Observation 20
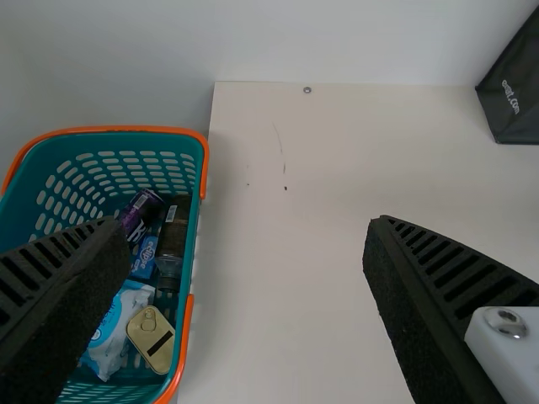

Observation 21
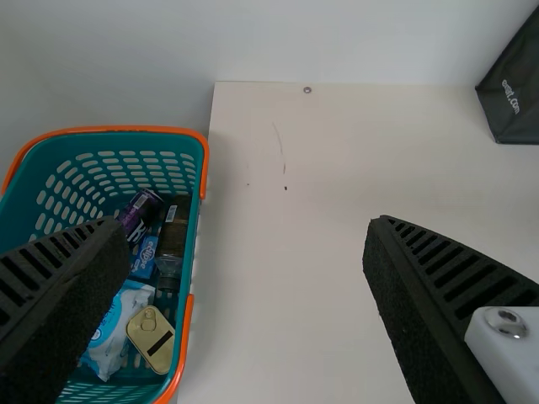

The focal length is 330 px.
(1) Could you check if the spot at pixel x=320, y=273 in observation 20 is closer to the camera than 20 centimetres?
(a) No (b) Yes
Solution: a
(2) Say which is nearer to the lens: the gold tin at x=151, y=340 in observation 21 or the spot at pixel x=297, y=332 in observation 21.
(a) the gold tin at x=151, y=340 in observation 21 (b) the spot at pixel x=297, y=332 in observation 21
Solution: b
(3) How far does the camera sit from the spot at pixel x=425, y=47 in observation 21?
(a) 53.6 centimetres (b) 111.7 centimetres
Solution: a
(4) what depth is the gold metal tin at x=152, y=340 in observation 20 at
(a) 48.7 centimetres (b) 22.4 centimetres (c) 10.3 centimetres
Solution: a
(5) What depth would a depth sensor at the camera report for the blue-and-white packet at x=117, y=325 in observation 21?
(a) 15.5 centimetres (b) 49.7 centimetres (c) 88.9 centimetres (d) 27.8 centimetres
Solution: b
